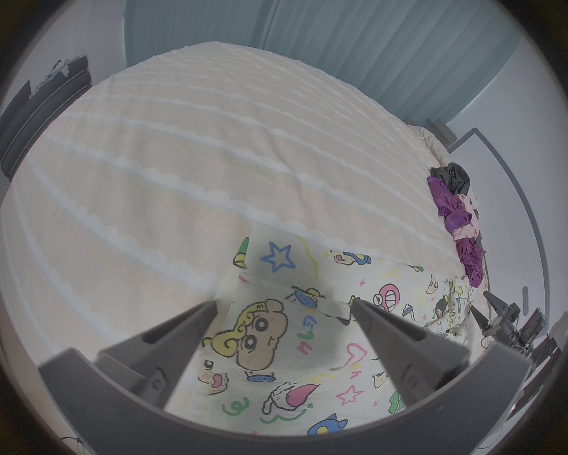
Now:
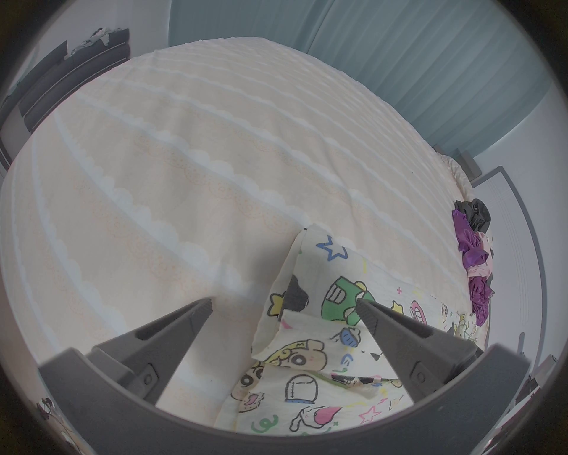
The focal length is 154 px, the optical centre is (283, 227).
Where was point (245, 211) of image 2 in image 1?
[192, 214]
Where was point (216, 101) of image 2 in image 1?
[165, 118]
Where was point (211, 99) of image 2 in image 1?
[160, 117]
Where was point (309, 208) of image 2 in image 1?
[253, 200]
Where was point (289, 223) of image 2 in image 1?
[234, 216]
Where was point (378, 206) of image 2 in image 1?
[332, 185]
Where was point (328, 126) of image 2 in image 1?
[276, 117]
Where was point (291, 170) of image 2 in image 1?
[235, 168]
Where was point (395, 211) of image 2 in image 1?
[353, 187]
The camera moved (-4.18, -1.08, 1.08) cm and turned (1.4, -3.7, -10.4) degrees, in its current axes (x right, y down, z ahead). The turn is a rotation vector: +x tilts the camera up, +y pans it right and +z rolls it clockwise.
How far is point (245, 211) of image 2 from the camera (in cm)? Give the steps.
Same point in image 1: (192, 214)
Lens distortion: too large to triangulate
Depth ~ 12.9 cm
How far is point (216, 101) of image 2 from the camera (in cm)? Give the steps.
Same point in image 1: (165, 118)
Lens distortion: too large to triangulate
Depth ~ 17.3 cm
